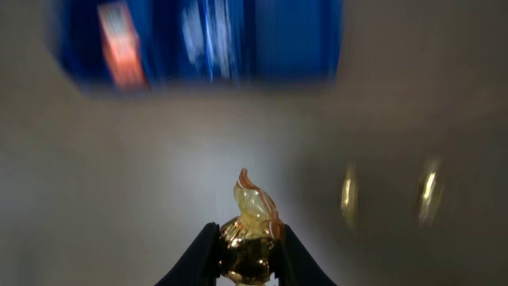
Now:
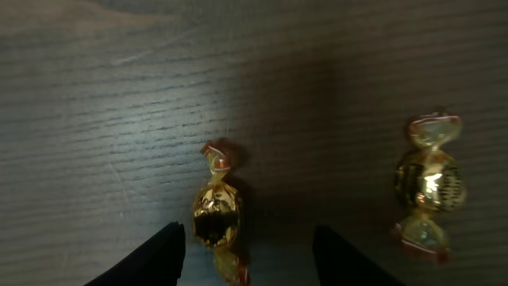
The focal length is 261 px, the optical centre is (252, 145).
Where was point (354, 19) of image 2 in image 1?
[396, 136]
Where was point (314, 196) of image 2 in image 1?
[383, 198]
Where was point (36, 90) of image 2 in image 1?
[285, 155]
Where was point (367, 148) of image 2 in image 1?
[403, 181]
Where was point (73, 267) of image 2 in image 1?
[291, 219]
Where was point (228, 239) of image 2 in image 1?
on the gripper
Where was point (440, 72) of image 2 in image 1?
[430, 155]
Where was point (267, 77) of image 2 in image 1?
[365, 154]
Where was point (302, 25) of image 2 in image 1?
[377, 137]
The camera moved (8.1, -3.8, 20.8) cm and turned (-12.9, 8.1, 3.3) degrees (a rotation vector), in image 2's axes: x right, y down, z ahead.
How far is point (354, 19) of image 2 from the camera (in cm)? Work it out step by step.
In image 1: (396, 136)
Lens distortion: small
With the camera's turn undone = (396, 136) rotated by (12.9, -8.1, -3.3) degrees = (353, 71)
Shift in y = 71 − 19 = 52 px
Pixels from centre = 71 − 145 = -74 px
Depth = (focal length × move down − pixels from centre × move ahead) / shift = (261 × (-3.8) − (-74) × 20.8) / 52 = (-991.8 − (-1539.2)) / 52 = 547.4 / 52 = 10.5 cm
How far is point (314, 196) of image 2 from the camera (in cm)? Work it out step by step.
In image 1: (383, 198)
Lens distortion: small
With the camera's turn undone = (383, 198) rotated by (12.9, -8.1, -3.3) degrees = (339, 131)
Shift in y = 131 − 196 = -65 px
Pixels from centre = 131 − 145 = -14 px
Depth = (focal length × move down − pixels from centre × move ahead) / shift = (261 × (-3.8) − (-14) × 20.8) / (-65) = (-991.8 − (-291.2)) / (-65) = -700.6 / (-65) = 10.8 cm
